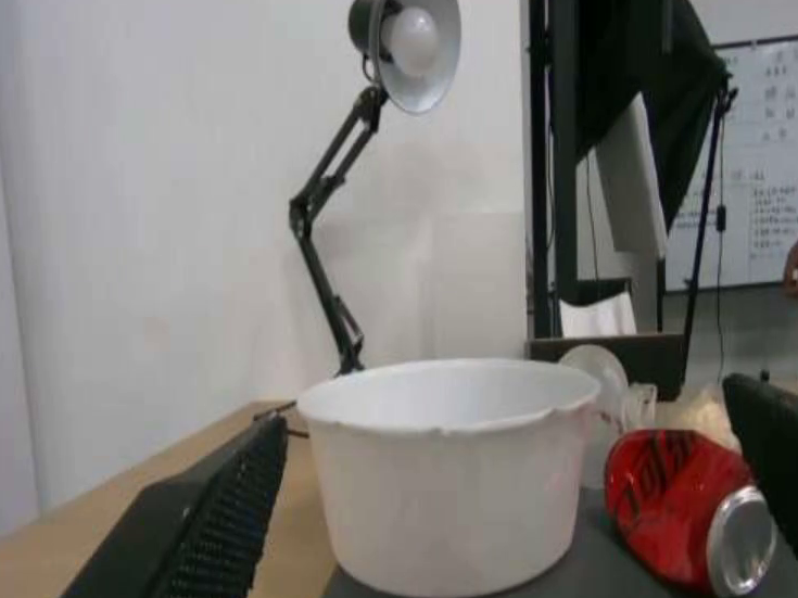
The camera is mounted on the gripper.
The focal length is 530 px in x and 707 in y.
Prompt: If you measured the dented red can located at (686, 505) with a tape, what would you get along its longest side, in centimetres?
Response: about 12.1 centimetres

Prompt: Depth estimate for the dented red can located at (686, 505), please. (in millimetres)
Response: about 345 millimetres

